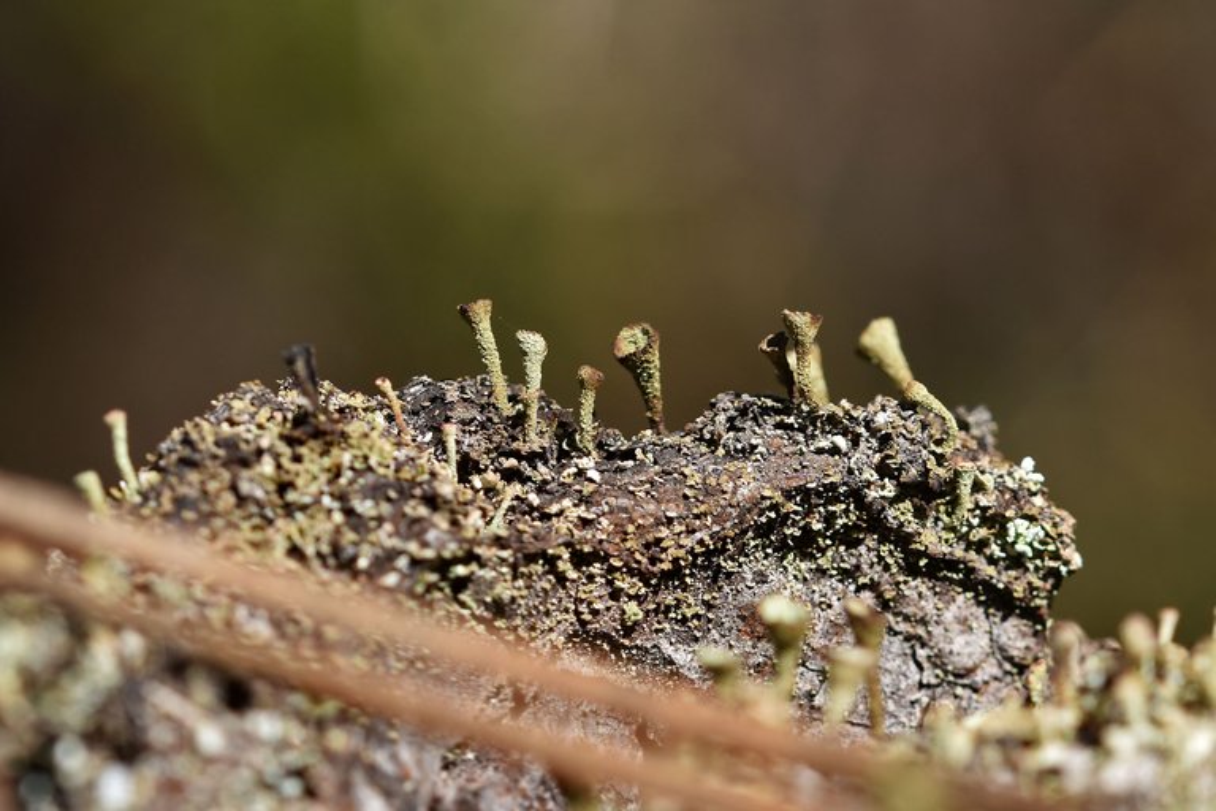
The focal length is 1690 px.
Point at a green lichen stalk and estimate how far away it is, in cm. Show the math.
Position in the image: (488, 349)
Endpoints: (474, 301), (505, 412)
Size in the image = sqrt((505 - 474)^2 + (412 - 301)^2) = 115 px
Real size ≈ 1.1 cm
Distance from the camera = focal length * real size / size in the image = 1690 * 1.1 / 115 = 16.2 cm
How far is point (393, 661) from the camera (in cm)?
13.5
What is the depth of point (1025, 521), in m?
0.159
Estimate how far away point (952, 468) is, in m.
0.159
